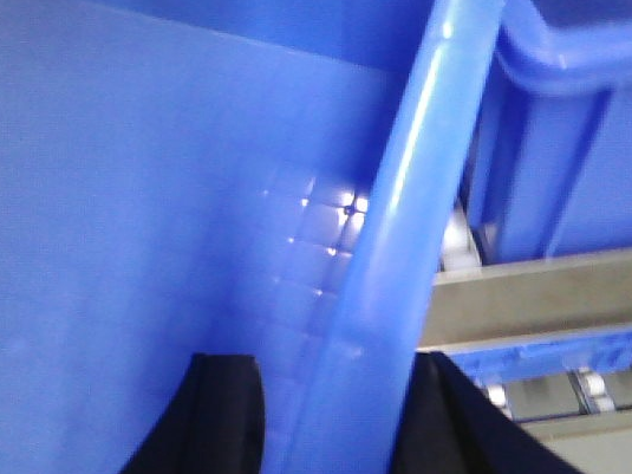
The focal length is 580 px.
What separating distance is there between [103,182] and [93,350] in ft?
0.273

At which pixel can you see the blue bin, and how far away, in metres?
[402,242], 0.121 metres

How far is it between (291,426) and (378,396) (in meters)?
0.169

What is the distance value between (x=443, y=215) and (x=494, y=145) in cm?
18.6

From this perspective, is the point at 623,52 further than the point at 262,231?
No

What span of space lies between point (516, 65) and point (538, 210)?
110 millimetres

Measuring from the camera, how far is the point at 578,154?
0.280m

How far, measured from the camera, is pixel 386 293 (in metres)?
0.116

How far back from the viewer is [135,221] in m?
0.289

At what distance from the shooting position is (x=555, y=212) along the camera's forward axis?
1.039 ft

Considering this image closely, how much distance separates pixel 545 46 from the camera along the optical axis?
0.738ft

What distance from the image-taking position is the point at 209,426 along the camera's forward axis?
0.087 metres

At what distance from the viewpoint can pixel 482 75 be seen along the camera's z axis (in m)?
0.157

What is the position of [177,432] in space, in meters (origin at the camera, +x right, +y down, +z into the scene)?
(-0.020, 0.028, 0.085)

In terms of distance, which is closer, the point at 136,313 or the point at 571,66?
the point at 571,66

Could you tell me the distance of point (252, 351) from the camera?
261 mm

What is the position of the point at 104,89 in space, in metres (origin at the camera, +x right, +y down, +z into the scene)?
(-0.115, -0.080, 0.317)

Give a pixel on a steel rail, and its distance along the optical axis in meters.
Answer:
(549, 290), 0.374 meters

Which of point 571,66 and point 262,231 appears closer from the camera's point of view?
point 571,66
